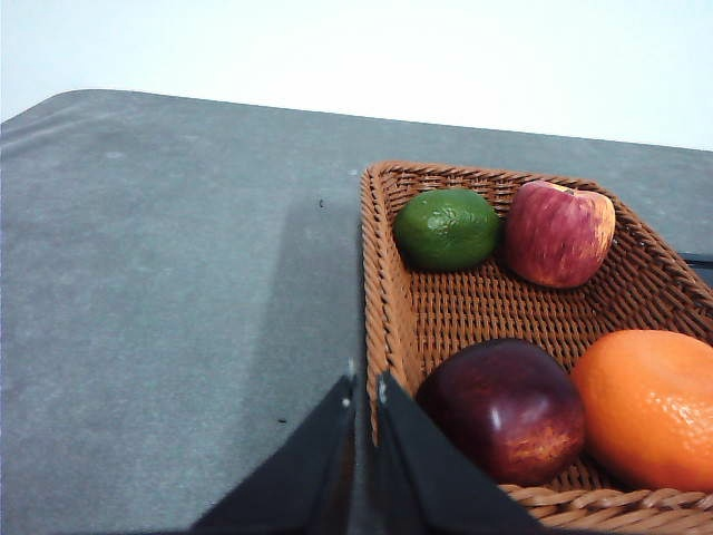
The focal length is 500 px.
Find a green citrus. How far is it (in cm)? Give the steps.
Location: (446, 230)
Edge pixels: (444, 189), (450, 271)
Size in pixels = sqrt((450 - 444)**2 + (271 - 189)**2) = 82 px
True size ~ 5.8 cm
Depth = focal length * true size / size in pixels = 500 * 5.8 / 82 = 35.4 cm
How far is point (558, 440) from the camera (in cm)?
19.3
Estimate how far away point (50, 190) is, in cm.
43.3
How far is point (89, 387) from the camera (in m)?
0.263
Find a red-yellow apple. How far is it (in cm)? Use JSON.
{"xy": [558, 234], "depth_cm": 32.9}
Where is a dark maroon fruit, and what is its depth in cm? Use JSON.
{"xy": [505, 407], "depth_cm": 19.2}
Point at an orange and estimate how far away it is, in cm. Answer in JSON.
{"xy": [652, 407], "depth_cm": 20.4}
